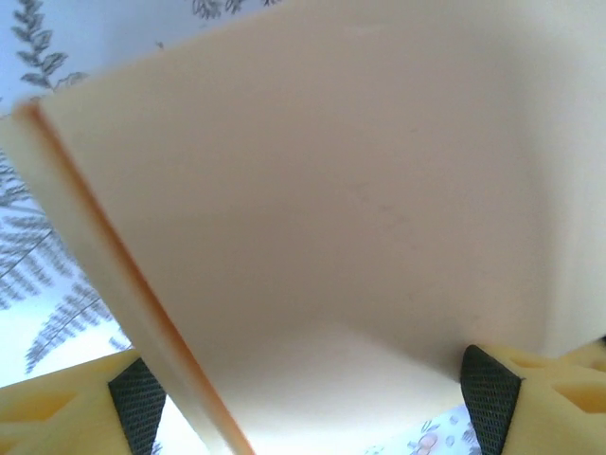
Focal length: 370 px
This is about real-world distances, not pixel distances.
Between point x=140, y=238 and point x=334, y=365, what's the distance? roughly 4.7 cm
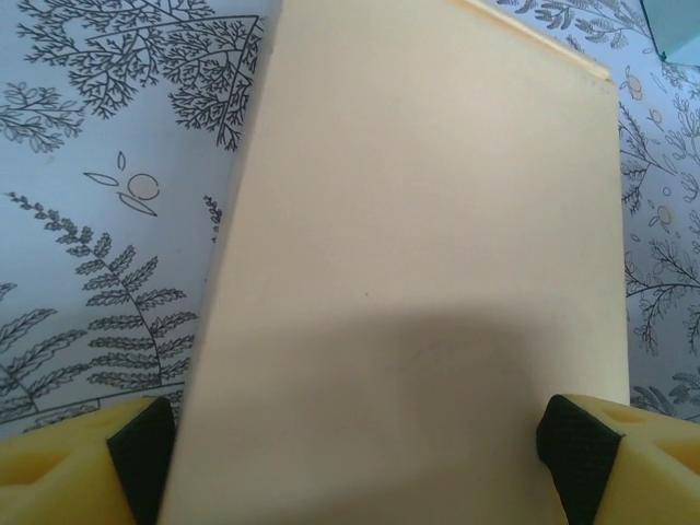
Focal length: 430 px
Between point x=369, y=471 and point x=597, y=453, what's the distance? roughly 4.1 cm
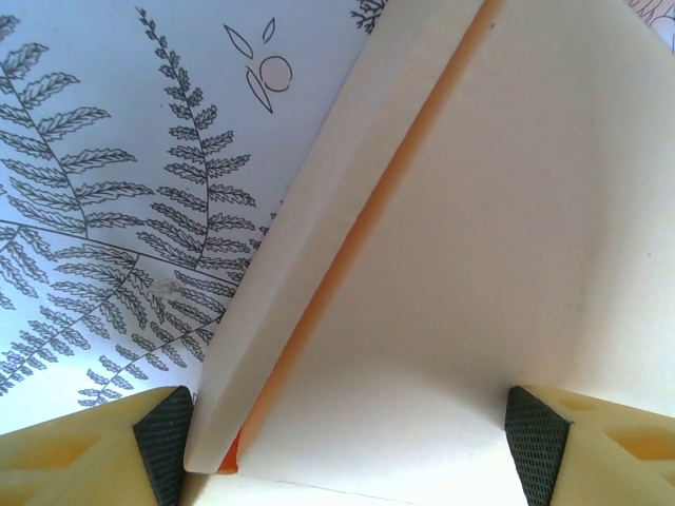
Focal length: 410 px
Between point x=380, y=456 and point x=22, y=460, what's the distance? roughly 6.6 cm
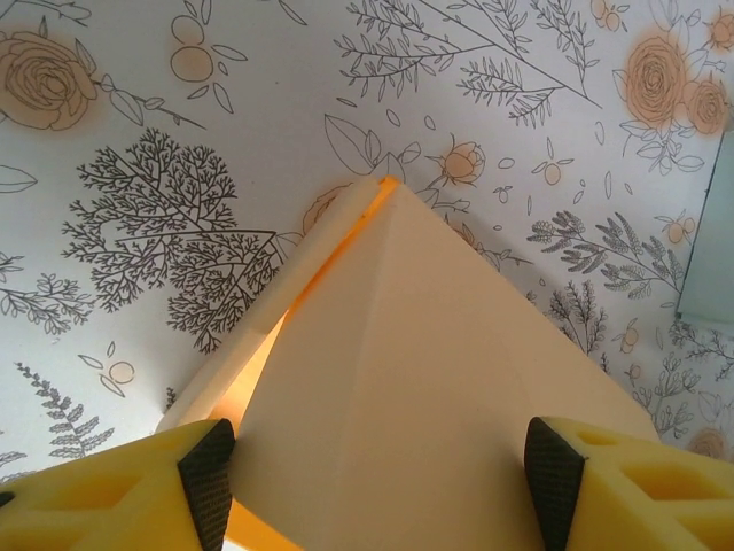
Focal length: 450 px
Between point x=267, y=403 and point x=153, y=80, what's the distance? roughly 10.9 cm
